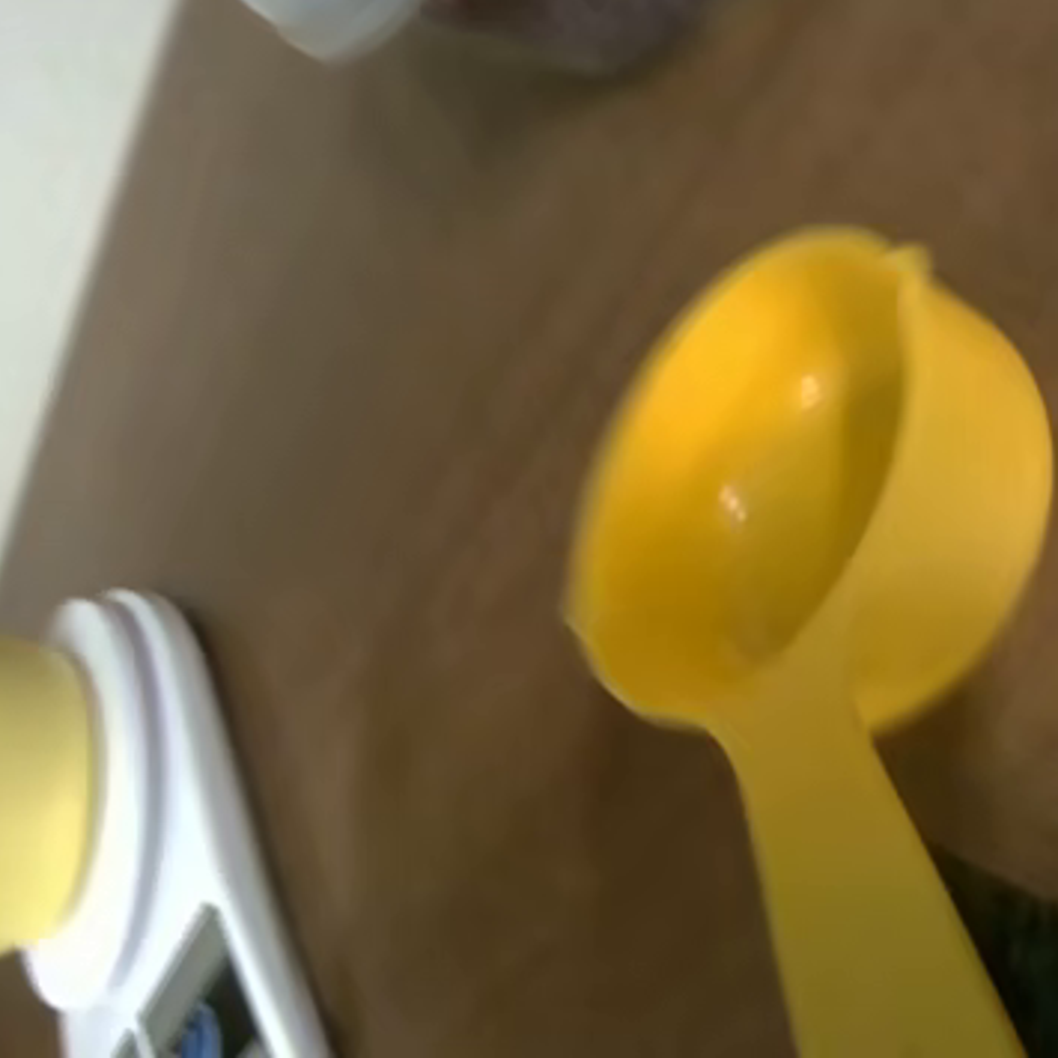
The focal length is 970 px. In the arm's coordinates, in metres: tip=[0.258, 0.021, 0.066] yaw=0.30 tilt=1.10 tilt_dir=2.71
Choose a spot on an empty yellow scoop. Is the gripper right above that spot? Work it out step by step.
Empty yellow scoop: at (812, 523)
Going straight down, the gripper lands at: (868, 830)
Offset right in the image ≈ -0.003 m
Offset up in the image ≈ 0.045 m
Image right, in the arm's axes = (cos(yaw), sin(yaw)) = (cos(0.30), sin(0.30)) = (0.955, 0.296)
Image up, in the arm's axes = (-sin(yaw), cos(yaw)) = (-0.296, 0.955)
Move = offset right × image right + offset up × image up = -0.003 × (0.955, 0.296) + 0.045 × (-0.296, 0.955) = (-0.016, 0.042) m
Goal = tip + move = (0.258, 0.021) + (-0.016, 0.042) = (0.242, 0.063) m
Distance to move = √((-0.016)² + 0.042²) = 0.045 m
Lined up (within 0.02 m)? 0.045 ≥ 0.02, so no
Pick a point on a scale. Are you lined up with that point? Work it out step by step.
Scale: at (168, 850)
Going straight down, the gripper lands at: (868, 830)
Offset right in the image ≈ -0.213 m
Offset up in the image ≈ -0.023 m
Image right, in the arm's axes = (cos(yaw), sin(yaw)) = (cos(0.30), sin(0.30)) = (0.955, 0.296)
Image up, in the arm's axes = (-sin(yaw), cos(yaw)) = (-0.296, 0.955)
Move = offset right × image right + offset up × image up = -0.213 × (0.955, 0.296) + (-0.023) × (-0.296, 0.955) = (-0.197, -0.085) m
Goal = tip + move = (0.258, 0.021) + (-0.197, -0.085) = (0.061, -0.064) m
Distance to move = √((-0.197)² + (-0.085)²) = 0.215 m
Lined up (within 0.02 m)? 0.215 ≥ 0.02, so no
